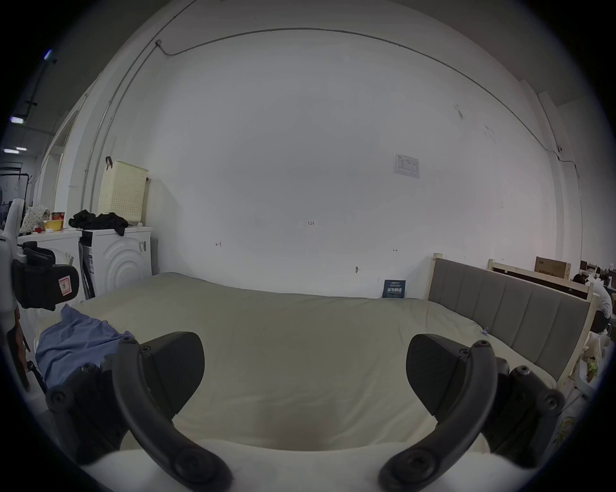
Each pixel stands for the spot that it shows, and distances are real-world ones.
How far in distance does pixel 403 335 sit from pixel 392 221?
0.78m

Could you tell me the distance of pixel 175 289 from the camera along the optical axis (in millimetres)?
874

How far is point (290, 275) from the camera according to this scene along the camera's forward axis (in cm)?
119.6

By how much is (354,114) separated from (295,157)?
57.1 centimetres

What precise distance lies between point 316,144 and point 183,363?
4.317ft

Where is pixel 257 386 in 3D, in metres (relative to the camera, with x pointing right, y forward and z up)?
(-0.131, 0.370, -0.364)

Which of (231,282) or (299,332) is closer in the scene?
(299,332)

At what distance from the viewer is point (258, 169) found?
114.8cm

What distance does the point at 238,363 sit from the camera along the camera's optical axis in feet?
1.46

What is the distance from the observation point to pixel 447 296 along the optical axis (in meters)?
0.89

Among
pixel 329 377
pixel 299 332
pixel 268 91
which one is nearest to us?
pixel 329 377

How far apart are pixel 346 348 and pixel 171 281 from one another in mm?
1103

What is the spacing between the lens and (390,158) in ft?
3.72

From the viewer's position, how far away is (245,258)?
1.19 metres

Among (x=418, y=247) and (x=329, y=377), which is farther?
(x=418, y=247)

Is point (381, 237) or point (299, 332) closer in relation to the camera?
point (299, 332)

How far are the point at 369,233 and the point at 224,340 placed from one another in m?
1.04

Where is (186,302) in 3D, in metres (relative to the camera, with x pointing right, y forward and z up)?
(-0.607, 0.755, -0.282)

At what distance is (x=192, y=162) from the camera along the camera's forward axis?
114.1cm

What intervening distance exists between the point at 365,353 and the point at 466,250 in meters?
1.35

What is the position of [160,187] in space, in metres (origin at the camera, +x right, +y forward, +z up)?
(-1.244, 1.156, 0.496)

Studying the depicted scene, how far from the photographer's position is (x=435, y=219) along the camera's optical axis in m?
1.16

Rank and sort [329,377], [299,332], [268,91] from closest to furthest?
[329,377] < [299,332] < [268,91]
